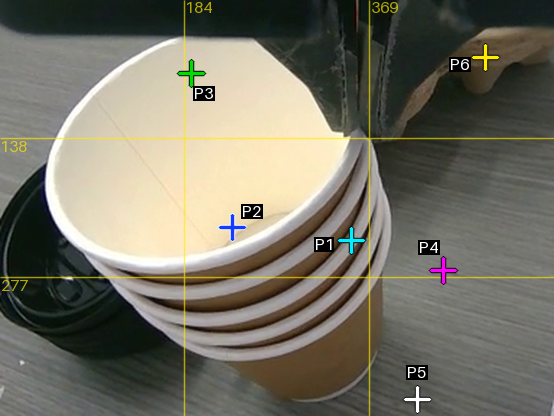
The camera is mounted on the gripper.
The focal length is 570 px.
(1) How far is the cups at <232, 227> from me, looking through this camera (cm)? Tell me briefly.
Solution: The depth is 20.9 cm.
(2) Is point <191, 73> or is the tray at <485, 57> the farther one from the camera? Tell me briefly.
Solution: The tray at <485, 57> is the farther one.
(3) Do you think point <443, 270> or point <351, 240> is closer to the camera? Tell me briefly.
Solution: Closer: point <351, 240>
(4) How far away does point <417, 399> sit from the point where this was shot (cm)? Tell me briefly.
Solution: Roughly 23.9 cm.
